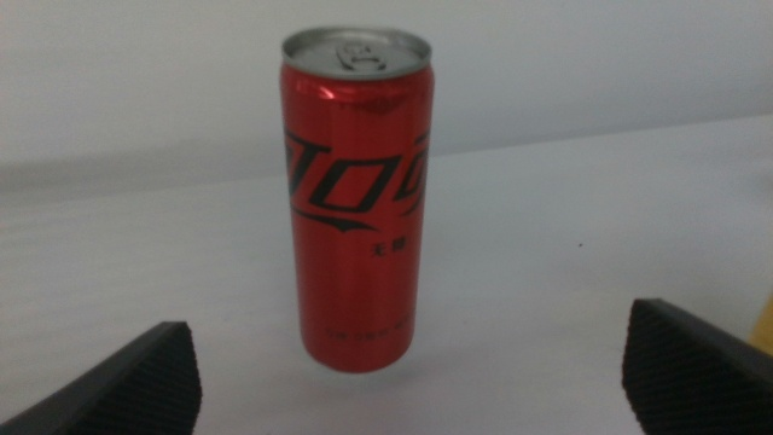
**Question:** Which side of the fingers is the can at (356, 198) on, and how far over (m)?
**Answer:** left: 0.015 m

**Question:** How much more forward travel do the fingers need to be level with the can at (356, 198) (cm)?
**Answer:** roughly 8.9 cm

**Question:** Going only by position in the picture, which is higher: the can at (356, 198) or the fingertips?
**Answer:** the can at (356, 198)

